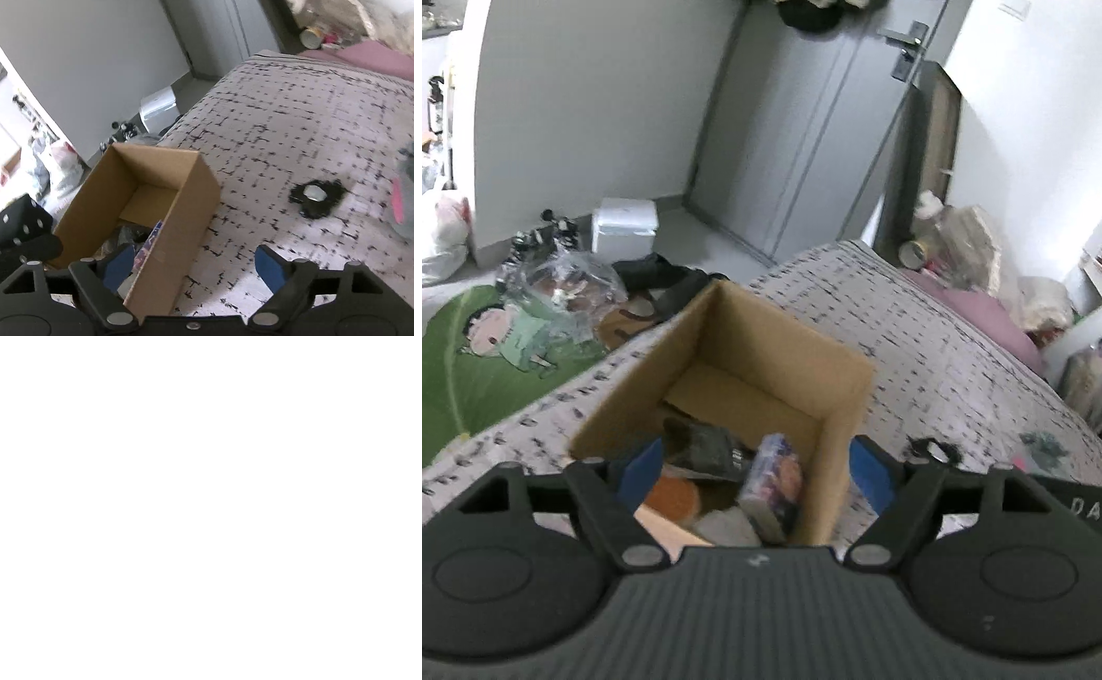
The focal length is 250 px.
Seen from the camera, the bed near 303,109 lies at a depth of 40.6 cm.
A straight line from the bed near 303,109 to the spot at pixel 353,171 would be 15.5 cm long.
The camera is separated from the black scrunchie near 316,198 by 27.6 cm.
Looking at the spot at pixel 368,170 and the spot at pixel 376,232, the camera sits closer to the spot at pixel 376,232.
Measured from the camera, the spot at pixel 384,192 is 26.1 cm away.
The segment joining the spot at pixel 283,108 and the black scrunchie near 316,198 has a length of 20.4 cm.
